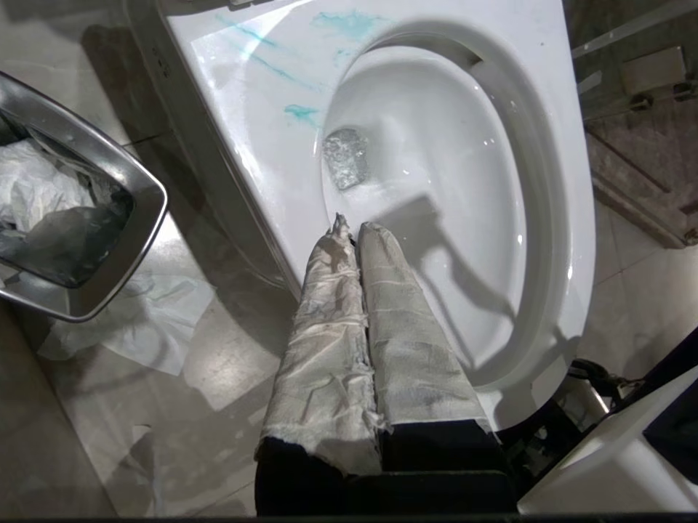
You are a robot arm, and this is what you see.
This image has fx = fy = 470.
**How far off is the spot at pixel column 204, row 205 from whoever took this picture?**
Roughly 771 mm

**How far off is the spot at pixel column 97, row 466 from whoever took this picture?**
Roughly 729 mm

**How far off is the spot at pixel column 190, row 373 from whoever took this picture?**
Roughly 774 mm

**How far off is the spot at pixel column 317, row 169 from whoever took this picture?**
Roughly 408 mm

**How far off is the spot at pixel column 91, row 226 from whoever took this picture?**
Roughly 488 mm

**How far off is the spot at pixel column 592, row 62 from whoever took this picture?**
Roughly 818 mm

